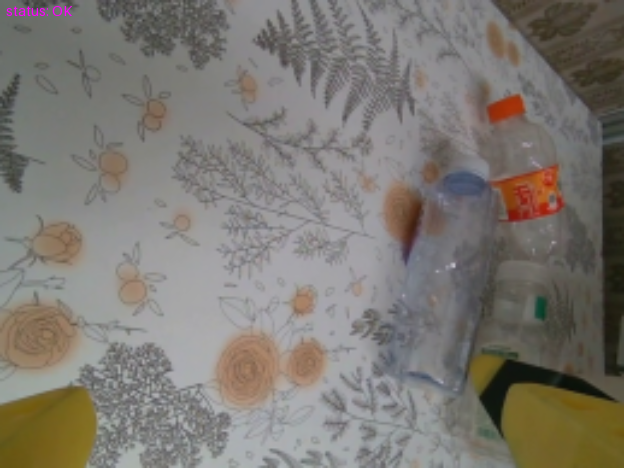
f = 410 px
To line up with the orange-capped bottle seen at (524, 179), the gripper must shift right.
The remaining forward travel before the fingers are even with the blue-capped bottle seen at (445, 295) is 18.1 centimeters.
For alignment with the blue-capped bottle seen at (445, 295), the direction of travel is right.
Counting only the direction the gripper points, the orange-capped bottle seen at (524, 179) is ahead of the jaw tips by 29.5 centimeters.
